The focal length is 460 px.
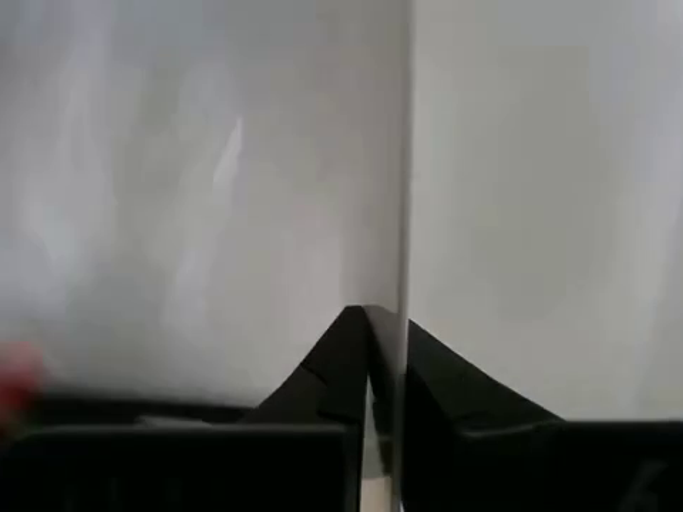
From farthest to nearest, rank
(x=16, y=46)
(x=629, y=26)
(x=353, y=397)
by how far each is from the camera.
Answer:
(x=629, y=26) > (x=16, y=46) > (x=353, y=397)

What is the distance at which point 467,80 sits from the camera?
20.9 cm

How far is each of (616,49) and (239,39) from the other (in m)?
0.17

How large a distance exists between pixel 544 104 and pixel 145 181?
183 mm

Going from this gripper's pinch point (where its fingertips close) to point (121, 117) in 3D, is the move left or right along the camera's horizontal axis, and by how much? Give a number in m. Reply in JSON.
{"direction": "left", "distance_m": 0.100}

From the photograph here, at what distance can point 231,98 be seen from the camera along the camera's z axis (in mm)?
194

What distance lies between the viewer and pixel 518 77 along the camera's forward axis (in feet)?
0.70

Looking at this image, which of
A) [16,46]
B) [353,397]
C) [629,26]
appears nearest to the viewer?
[353,397]

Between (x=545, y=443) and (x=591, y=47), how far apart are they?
227 millimetres

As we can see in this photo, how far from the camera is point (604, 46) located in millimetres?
211

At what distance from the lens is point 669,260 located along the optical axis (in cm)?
24.9

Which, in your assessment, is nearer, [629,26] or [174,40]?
[174,40]

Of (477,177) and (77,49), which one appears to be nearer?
(77,49)

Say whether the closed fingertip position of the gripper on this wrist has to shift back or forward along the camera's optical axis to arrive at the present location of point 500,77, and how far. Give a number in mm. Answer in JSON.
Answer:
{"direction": "forward", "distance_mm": 101}

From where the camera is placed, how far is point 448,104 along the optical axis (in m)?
0.21

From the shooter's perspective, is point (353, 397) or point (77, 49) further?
point (77, 49)

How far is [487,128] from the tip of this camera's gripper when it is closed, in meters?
0.14

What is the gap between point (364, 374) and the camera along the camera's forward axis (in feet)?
0.24

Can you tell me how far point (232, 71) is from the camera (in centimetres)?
19.1

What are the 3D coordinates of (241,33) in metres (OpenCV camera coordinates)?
(-0.041, -0.090, 0.187)

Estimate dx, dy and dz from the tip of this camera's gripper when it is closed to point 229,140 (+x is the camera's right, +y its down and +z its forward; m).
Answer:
(-0.057, -0.068, 0.089)

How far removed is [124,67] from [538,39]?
0.589 feet

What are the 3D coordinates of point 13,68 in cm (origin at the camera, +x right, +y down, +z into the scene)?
(-12.8, -7.3, 17.7)

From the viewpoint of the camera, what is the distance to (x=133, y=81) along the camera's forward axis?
0.611ft

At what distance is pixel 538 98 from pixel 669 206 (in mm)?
95

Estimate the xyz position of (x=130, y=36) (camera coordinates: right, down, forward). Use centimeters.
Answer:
(-8.4, -8.7, 18.1)

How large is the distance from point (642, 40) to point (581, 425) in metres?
0.24
